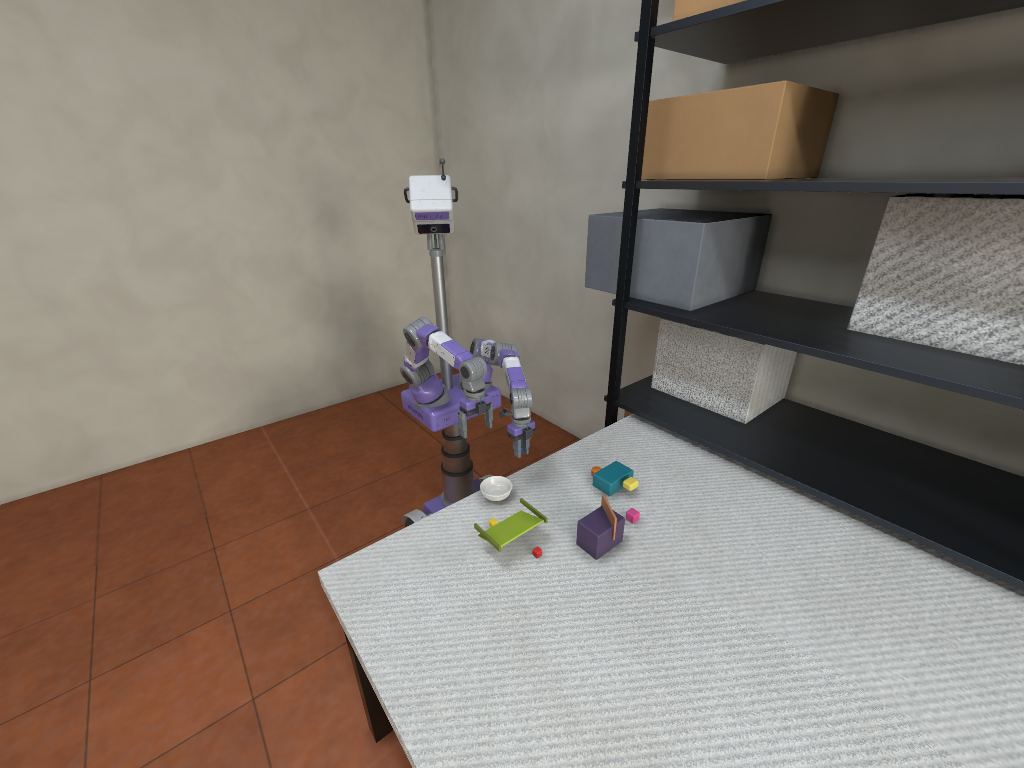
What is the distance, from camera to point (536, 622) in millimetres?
1194

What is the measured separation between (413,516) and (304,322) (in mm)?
2269

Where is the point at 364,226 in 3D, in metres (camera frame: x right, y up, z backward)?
(-1.254, 1.339, -3.780)

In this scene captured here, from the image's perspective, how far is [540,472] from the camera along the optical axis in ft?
5.885

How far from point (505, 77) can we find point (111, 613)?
3.881 meters

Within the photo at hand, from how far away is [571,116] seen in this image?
2753mm

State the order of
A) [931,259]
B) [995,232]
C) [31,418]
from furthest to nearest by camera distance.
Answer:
[31,418], [931,259], [995,232]

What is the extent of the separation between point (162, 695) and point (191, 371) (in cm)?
226.2

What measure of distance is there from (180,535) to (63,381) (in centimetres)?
135.7

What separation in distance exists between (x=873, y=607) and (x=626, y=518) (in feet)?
2.269

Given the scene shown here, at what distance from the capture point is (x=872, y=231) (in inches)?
70.01

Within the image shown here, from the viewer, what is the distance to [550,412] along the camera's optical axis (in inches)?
147.45

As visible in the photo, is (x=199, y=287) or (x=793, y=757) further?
(x=199, y=287)

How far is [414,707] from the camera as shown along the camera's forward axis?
39.63 inches

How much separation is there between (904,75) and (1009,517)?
1.559m

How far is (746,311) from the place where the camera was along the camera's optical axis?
6.099ft

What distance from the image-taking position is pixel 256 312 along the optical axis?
3.479 meters

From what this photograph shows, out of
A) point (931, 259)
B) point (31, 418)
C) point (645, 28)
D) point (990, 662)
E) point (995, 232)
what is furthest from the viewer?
point (31, 418)

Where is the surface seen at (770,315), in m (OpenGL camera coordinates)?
(1.048, 0.278, -1.803)

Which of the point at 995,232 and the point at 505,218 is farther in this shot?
the point at 505,218

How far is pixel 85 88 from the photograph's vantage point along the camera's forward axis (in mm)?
2557

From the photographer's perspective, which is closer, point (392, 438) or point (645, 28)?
point (645, 28)

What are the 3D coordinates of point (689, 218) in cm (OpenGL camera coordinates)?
(75.5, 70.4, -189.1)
